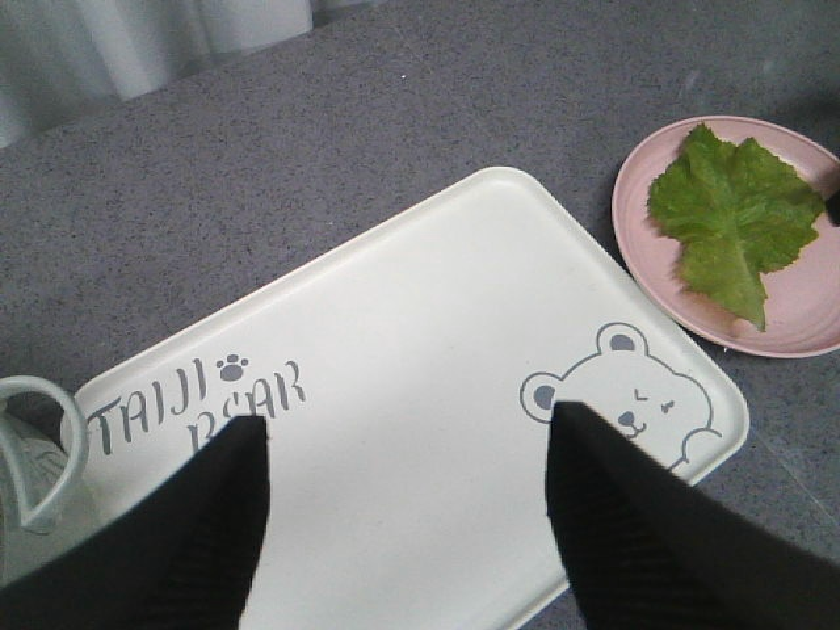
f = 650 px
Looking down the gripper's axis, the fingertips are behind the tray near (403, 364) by 0.282 meters.
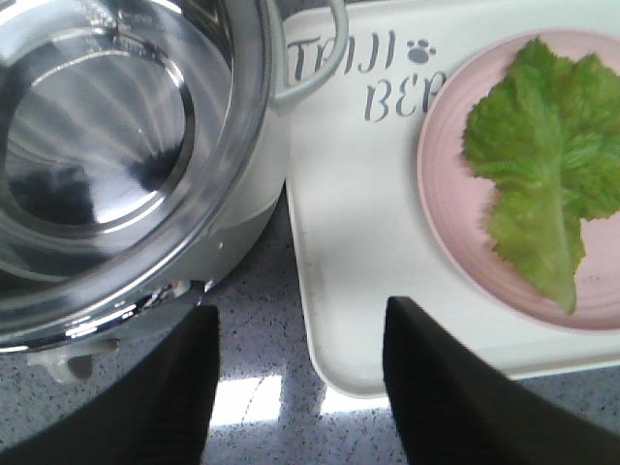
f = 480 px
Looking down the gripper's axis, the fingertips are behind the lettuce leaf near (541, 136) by 0.195 meters.
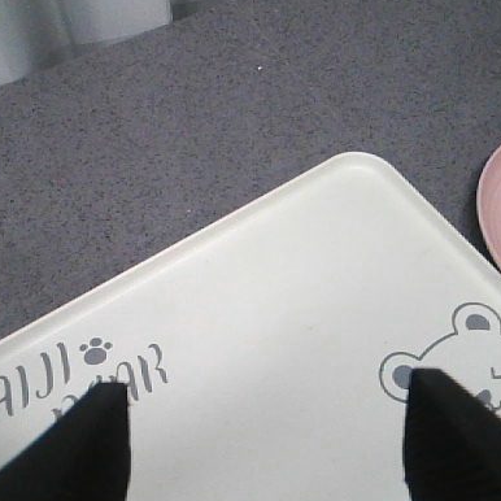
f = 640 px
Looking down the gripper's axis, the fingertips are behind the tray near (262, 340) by 0.285 meters.
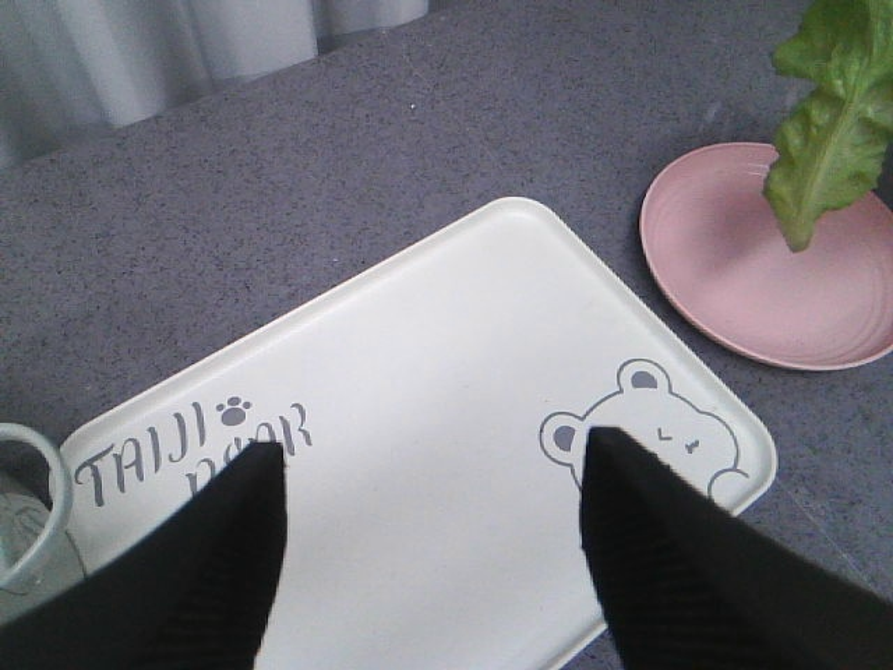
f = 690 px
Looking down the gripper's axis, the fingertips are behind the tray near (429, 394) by 0.287 meters.
